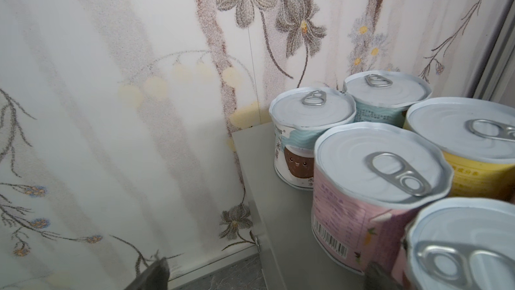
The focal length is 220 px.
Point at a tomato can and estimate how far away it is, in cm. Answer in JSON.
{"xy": [385, 92], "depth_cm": 19.8}
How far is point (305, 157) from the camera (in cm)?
17.6
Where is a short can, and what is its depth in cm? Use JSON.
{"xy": [383, 172], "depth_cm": 12.1}
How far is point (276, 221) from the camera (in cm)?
17.6
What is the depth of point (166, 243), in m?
0.48
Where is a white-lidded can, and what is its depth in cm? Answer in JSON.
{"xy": [307, 111], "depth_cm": 18.5}
